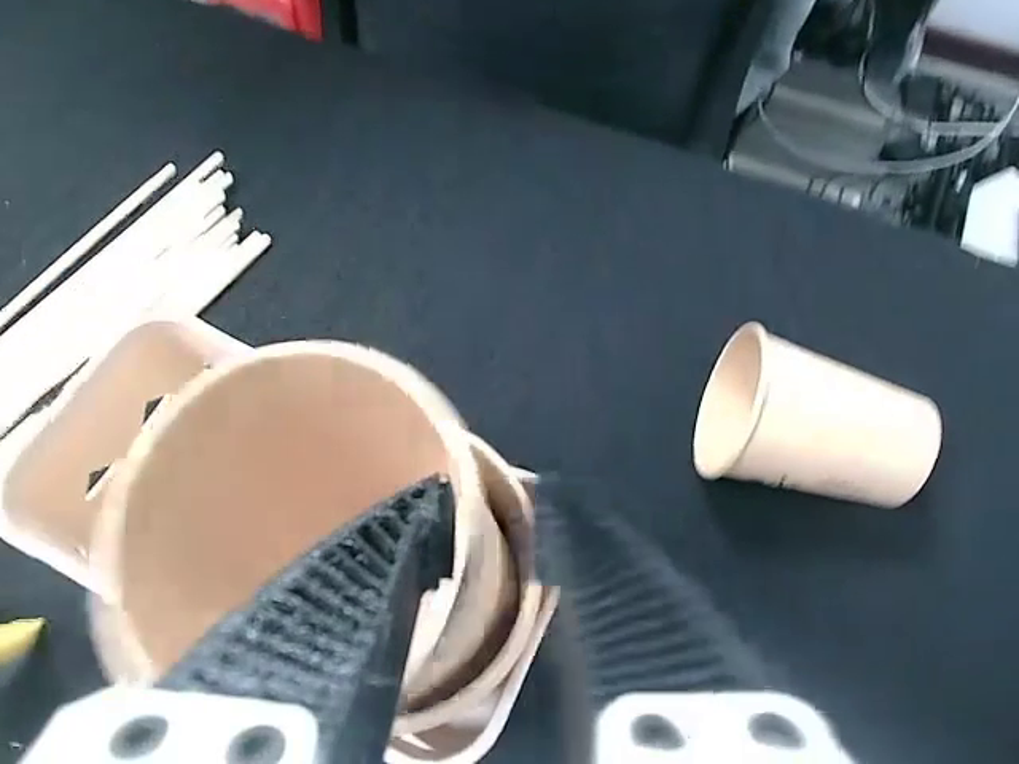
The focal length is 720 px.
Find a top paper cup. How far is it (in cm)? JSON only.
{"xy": [790, 417], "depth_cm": 30.3}
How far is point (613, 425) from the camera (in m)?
0.367
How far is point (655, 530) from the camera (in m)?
0.343
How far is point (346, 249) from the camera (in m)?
0.418
